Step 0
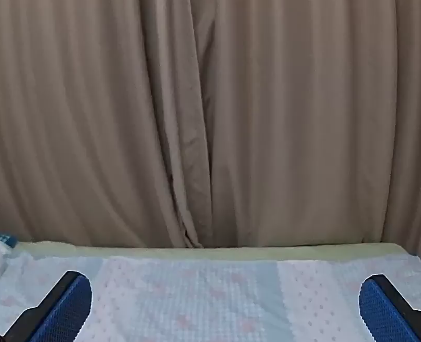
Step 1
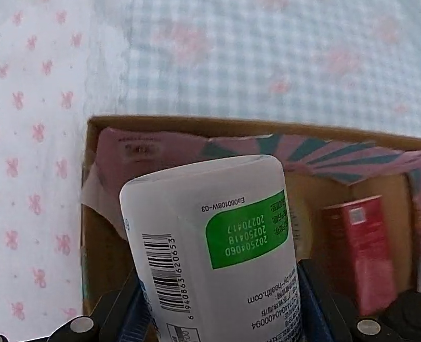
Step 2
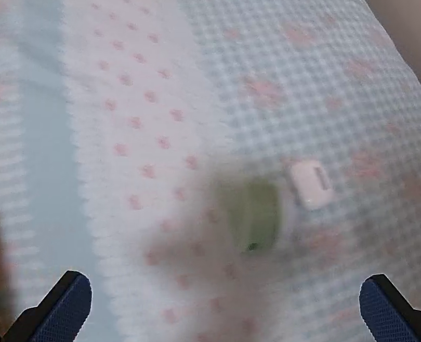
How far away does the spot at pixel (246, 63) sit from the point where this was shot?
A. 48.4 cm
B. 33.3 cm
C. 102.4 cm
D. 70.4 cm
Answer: B
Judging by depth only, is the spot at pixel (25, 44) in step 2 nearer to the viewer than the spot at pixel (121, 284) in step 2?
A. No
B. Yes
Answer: A
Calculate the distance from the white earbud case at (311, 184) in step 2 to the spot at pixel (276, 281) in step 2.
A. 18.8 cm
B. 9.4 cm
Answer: B
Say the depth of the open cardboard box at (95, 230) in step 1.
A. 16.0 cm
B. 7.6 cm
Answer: A
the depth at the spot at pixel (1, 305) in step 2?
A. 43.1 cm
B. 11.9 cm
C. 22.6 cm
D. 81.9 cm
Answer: C
